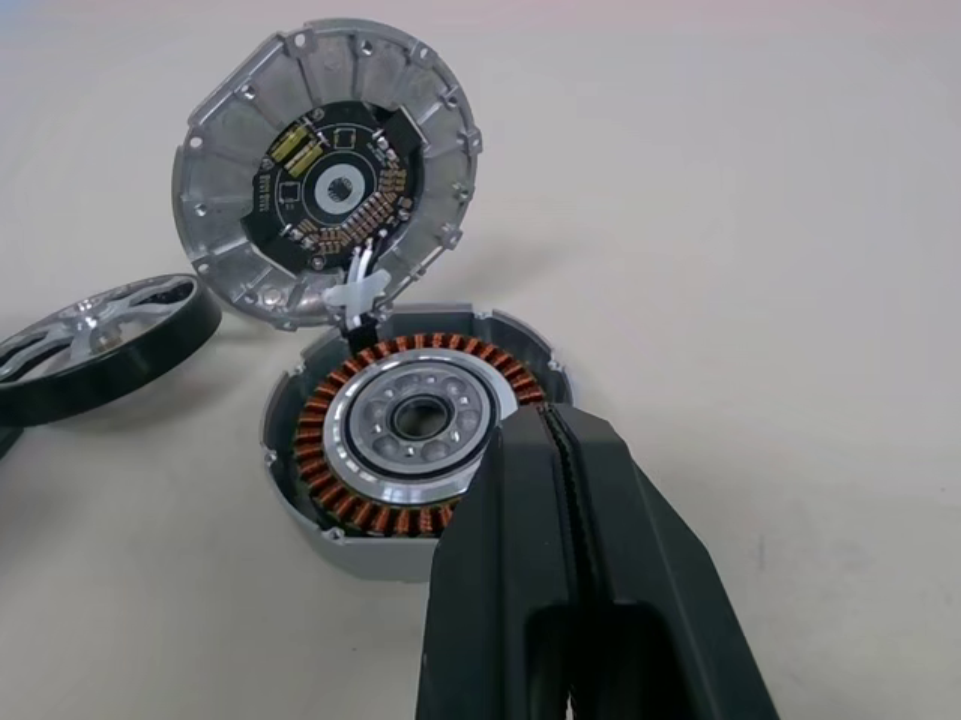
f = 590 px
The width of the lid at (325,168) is 90 mm.
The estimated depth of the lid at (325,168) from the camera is 167 mm.
